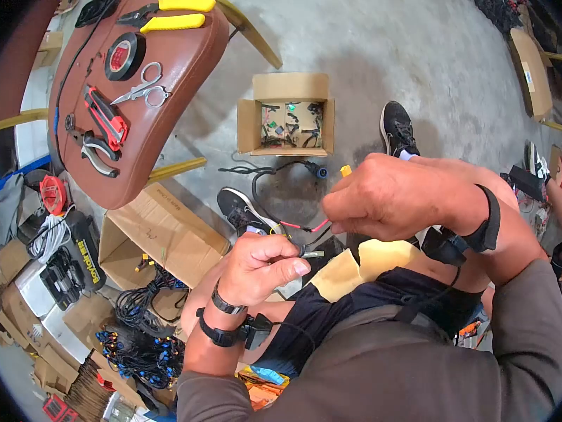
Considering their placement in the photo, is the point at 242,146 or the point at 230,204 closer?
the point at 242,146

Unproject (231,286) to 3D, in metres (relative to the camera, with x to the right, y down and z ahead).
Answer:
(-0.057, 0.086, 0.233)

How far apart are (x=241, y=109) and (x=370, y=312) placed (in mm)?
543

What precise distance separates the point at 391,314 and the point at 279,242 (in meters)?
0.269

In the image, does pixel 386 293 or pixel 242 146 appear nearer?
pixel 386 293

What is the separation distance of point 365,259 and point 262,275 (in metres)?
0.321

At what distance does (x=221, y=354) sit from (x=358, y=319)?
260 mm

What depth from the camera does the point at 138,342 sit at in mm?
923

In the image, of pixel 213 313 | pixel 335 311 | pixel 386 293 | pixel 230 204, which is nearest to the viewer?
pixel 213 313

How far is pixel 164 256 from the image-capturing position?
1.776 ft

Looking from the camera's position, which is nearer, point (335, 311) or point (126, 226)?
point (335, 311)

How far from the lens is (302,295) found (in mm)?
501

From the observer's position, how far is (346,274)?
0.488 m

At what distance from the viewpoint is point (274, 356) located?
1.212 ft

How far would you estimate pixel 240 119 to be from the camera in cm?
49.9

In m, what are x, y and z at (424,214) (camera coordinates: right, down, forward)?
(0.124, 0.003, 0.158)

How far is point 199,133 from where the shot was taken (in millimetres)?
680

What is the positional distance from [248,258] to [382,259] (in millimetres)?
347

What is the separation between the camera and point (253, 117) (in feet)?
1.765

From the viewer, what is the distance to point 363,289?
42.6 cm

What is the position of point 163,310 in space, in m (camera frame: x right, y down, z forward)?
(-0.449, 0.374, 0.671)

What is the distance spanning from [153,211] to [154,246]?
12.0 centimetres

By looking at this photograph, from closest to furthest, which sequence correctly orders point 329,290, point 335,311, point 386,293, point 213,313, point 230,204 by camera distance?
1. point 213,313
2. point 386,293
3. point 335,311
4. point 329,290
5. point 230,204
